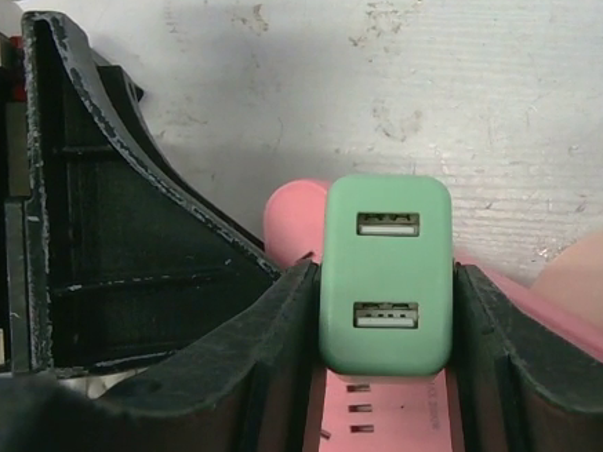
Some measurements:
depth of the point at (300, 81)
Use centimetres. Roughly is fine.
28
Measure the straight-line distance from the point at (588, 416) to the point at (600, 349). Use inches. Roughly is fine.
6
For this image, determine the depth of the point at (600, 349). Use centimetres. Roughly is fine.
17
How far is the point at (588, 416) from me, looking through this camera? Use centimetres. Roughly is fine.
4
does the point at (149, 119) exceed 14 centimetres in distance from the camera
yes
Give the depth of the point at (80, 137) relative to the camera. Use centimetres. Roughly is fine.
18
